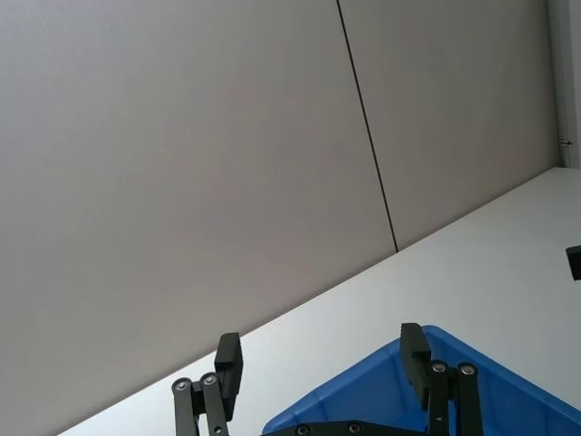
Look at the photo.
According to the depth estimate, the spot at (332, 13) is 53 cm from the camera.
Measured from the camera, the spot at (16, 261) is 42 cm away.
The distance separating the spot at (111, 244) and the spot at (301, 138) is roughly 28 cm.
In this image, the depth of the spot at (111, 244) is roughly 46 cm.
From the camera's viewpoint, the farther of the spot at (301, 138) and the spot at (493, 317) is the spot at (301, 138).
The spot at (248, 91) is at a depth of 50 cm.
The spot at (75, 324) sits 46 cm from the camera.
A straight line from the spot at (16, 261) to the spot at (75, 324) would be 9 cm long.
